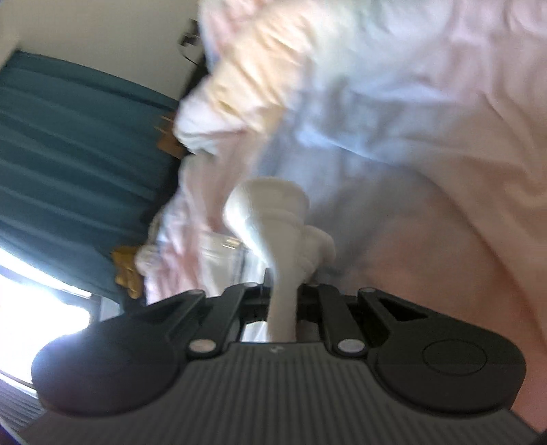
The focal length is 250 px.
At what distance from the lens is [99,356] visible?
44 millimetres

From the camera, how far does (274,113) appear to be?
1.023 ft

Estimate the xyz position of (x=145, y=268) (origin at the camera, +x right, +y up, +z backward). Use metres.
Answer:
(-0.584, -0.236, -1.006)

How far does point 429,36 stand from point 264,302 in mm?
192

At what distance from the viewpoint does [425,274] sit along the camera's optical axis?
0.113m

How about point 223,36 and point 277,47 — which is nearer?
point 277,47

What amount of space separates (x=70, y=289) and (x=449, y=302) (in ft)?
6.524

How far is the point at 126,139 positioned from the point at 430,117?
1.844 meters

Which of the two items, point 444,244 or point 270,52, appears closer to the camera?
point 444,244

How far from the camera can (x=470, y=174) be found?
94 millimetres

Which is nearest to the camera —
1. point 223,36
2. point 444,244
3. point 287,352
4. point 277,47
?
point 287,352

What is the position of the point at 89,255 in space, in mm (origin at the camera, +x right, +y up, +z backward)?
(-1115, -238, -1207)

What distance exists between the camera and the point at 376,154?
6.33 inches

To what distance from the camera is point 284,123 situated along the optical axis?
0.958 ft

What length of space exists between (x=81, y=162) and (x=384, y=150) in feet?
5.926

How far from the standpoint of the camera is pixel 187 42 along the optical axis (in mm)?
1155

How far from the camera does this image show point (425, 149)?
122 mm

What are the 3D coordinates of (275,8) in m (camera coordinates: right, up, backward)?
(-0.001, 0.218, -0.203)

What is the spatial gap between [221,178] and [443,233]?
33.9 centimetres

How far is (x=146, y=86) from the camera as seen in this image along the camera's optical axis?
63.49 inches

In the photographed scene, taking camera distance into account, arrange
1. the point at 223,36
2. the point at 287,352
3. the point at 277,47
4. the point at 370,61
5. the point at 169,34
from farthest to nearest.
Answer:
the point at 169,34 → the point at 223,36 → the point at 277,47 → the point at 370,61 → the point at 287,352

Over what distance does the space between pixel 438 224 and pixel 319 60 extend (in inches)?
7.84

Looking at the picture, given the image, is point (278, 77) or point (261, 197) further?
point (278, 77)
